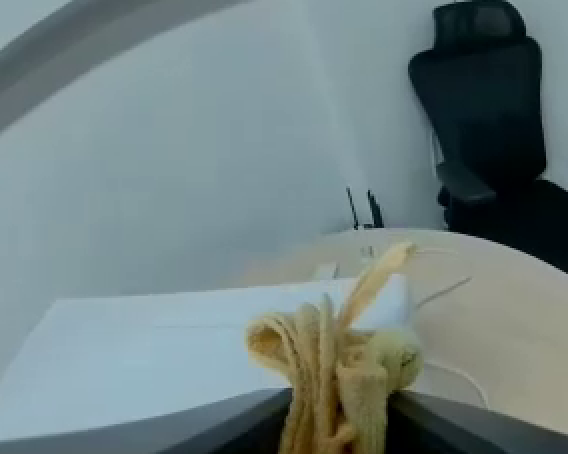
(1) Quick one: depth of the bunched yellow cloth @ column 333, row 445? No need to be exact.
Solution: 75 millimeters.
(2) Is the spot at column 217, row 309 nearer to the point the photo was taken from than the spot at column 129, row 49? True or false?
Solution: True.
(3) From the camera's point of view, which is nearer: the spot at column 477, row 65 or the spot at column 213, row 393?
Solution: The spot at column 213, row 393.
(4) Estimate depth: the spot at column 299, row 339. No need to be exact.
Solution: 99 millimeters.
(5) distance camera the spot at column 233, row 15
No need to be exact.
Solution: 872 millimeters.
